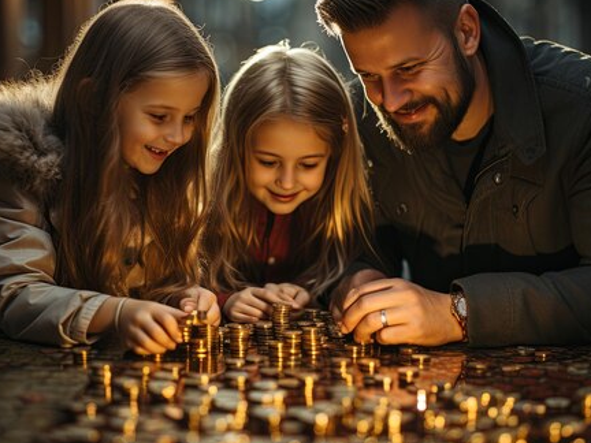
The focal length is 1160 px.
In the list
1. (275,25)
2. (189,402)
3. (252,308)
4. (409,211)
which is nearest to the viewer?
(189,402)

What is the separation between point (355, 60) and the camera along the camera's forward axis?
133 inches

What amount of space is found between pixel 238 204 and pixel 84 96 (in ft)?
2.33

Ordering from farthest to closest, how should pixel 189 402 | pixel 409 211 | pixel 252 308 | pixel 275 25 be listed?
1. pixel 275 25
2. pixel 409 211
3. pixel 252 308
4. pixel 189 402

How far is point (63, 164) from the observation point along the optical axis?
3273 millimetres

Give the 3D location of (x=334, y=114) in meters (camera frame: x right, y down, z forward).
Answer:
(0.13, -0.37, 3.98)

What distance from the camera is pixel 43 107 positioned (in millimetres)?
3453

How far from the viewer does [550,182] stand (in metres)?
3.36

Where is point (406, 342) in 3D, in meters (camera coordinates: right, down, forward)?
(0.25, 0.28, 2.63)

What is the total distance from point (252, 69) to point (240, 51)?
35422 mm

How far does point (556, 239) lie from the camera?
3493mm

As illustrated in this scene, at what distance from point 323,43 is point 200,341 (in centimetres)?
5545

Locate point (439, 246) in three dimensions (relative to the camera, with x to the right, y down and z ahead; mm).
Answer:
(466, 82, 3735)

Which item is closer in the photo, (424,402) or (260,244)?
(424,402)

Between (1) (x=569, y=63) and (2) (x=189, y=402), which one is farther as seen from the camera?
(1) (x=569, y=63)

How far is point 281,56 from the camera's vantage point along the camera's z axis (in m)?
4.18

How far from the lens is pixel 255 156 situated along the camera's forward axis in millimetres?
3895

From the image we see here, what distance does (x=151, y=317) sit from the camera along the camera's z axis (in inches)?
101

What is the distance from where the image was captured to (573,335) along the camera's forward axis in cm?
274

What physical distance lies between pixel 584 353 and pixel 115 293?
1.35 m

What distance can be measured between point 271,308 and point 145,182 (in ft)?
2.43

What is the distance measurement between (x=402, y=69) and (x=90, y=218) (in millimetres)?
983
